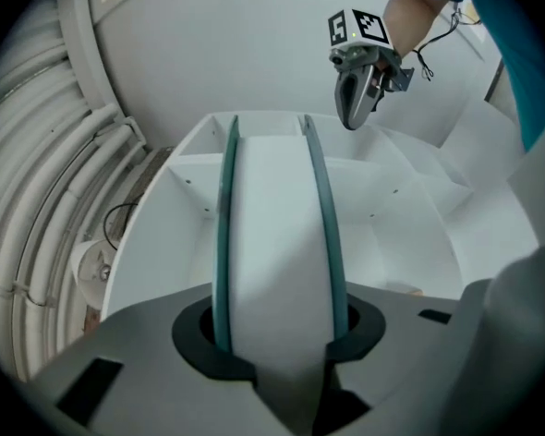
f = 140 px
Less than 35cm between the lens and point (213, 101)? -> no
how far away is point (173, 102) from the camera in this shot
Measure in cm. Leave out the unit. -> 58.9
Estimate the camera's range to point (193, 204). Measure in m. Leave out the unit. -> 0.383
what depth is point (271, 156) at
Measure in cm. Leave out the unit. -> 9.5
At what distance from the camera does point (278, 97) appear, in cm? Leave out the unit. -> 60.7
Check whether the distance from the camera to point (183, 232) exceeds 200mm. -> yes
